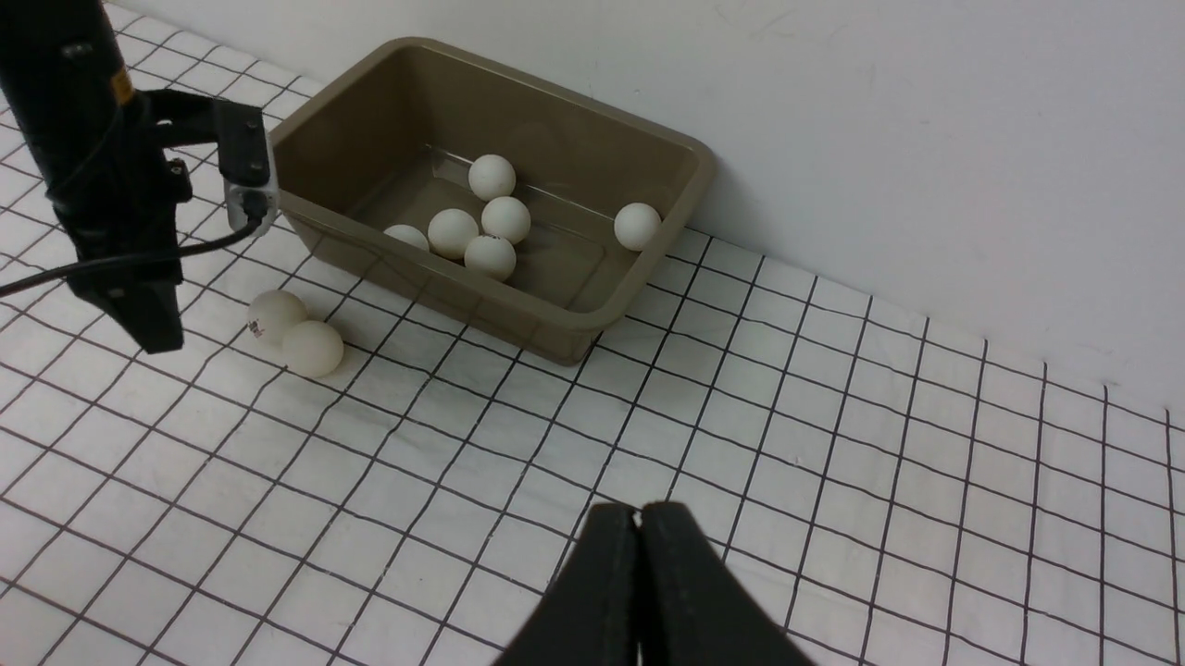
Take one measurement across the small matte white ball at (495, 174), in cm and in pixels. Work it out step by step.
Real span: about 3.9 cm
Endpoints: (470, 182), (513, 170)
Apparent span = sqrt((513 - 470)^2 + (182 - 170)^2) = 45 px
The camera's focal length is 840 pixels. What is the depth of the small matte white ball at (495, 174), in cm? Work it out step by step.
Distance from the camera = focal length * real span / apparent span = 840 * 3.9 / 45 = 72.8 cm
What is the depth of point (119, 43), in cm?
82.7
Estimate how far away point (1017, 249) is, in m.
0.620
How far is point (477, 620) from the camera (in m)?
0.505
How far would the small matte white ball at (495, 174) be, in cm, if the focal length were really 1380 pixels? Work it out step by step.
Distance from the camera = focal length * real span / apparent span = 1380 * 3.9 / 45 = 119.6 cm
